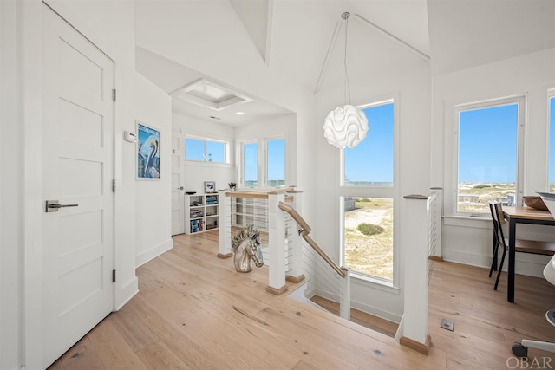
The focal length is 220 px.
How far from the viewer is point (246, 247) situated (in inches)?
107

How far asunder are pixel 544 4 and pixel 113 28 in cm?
447

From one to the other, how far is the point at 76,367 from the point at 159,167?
2744mm

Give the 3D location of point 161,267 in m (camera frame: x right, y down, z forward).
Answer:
(-1.57, 1.12, 2.94)

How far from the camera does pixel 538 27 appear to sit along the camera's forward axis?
2549mm

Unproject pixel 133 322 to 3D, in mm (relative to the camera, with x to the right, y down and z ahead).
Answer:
(-1201, 1147, 1801)

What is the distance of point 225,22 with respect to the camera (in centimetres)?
305

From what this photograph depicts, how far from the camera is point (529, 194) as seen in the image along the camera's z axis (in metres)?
2.80

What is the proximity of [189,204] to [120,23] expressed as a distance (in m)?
3.60

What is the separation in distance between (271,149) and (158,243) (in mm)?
3293

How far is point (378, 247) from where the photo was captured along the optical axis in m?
4.29

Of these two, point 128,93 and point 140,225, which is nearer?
point 128,93

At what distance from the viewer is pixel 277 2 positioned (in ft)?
10.1

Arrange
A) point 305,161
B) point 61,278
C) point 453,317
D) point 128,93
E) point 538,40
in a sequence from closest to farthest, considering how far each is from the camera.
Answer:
point 61,278 < point 453,317 < point 128,93 < point 538,40 < point 305,161

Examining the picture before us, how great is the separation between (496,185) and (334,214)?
100 inches

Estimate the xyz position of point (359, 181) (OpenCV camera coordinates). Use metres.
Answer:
(1.69, -0.07, 4.46)

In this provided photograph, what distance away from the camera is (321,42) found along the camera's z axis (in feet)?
12.8

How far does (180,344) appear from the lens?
1558 mm

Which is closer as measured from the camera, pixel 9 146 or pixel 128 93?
pixel 9 146

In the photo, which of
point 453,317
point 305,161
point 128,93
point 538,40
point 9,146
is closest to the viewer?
point 9,146

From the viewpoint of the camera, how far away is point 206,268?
2.89 m

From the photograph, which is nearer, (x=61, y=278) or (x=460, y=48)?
(x=61, y=278)

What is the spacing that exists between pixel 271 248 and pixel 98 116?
6.39 feet
